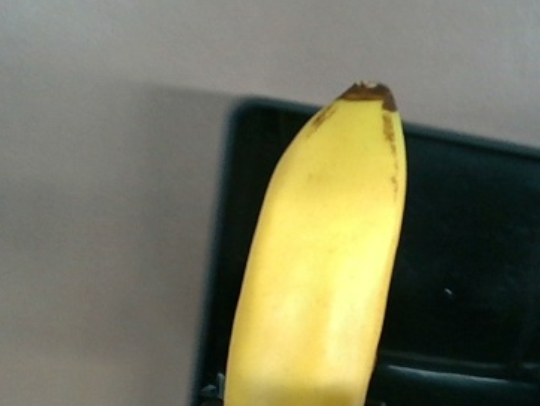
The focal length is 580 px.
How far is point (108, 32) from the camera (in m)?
0.345
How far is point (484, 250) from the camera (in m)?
0.399
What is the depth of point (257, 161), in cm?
36.8
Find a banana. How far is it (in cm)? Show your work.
Location: (312, 303)
Opposite edges: (233, 325), (377, 345)
Apparent span = sqrt((377 - 233)^2 + (345 - 325)^2) = 145 px
Actual span ≈ 3.3 cm
Depth = focal length * actual span / apparent span = 580 * 3.3 / 145 = 13.2 cm
